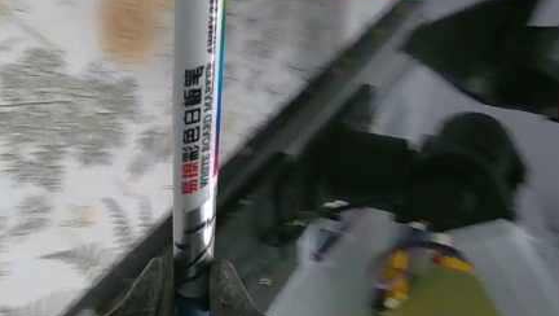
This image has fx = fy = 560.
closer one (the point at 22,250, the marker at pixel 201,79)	marker at pixel 201,79
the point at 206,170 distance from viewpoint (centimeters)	12.4
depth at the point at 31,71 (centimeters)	20.8
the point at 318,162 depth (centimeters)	47.2
